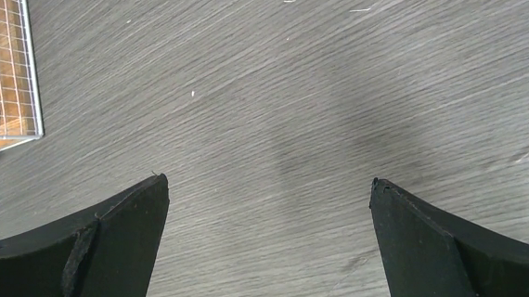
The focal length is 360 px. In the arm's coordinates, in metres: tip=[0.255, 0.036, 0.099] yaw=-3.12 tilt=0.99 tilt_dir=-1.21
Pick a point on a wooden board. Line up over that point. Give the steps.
Wooden board: pixel (0, 57)
Going straight down, the gripper lands at: (331, 176)
Gap right in the image ≈ -0.329 m
Gap up in the image ≈ 0.108 m
Image right, in the arm's axes = (cos(yaw), sin(yaw)) = (cos(-3.12), sin(-3.12)) = (-1.000, -0.022)
Image up, in the arm's axes = (-sin(yaw), cos(yaw)) = (0.022, -1.000)
Move = gap right × image right + gap up × image up = -0.329 × (-1.000, -0.022) + 0.108 × (0.022, -1.000) = (0.331, -0.101) m
New position = tip + move = (0.255, 0.036) + (0.331, -0.101) = (0.586, -0.065) m
Length of the move = √(0.331² + (-0.101)²) = 0.346 m
Lined up already (within 0.02 m)? 0.346 ≥ 0.02, so no
